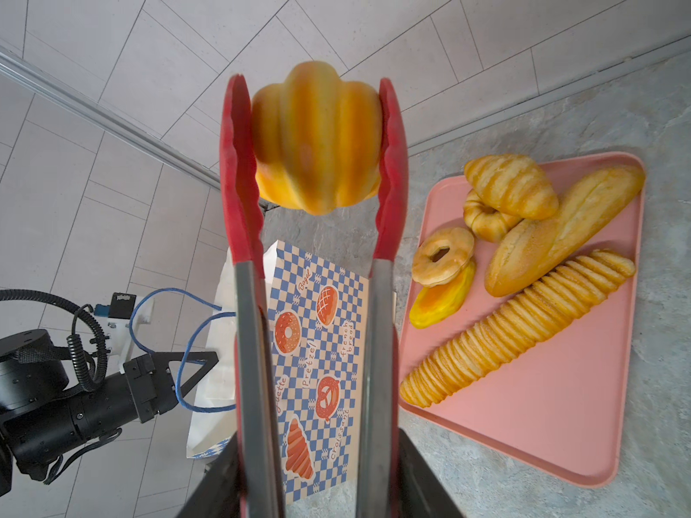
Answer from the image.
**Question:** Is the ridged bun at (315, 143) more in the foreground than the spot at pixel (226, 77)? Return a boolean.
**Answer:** true

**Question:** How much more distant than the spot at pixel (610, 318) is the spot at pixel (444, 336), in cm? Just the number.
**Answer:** 10.4

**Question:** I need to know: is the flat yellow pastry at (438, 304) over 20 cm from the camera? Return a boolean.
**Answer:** true

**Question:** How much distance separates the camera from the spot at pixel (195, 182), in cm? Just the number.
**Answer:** 79.1

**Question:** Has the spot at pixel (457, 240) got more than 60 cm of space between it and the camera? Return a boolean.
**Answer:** false

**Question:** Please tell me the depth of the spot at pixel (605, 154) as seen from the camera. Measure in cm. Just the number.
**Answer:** 41.6

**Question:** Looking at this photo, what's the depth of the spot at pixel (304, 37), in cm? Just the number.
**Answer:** 45.4

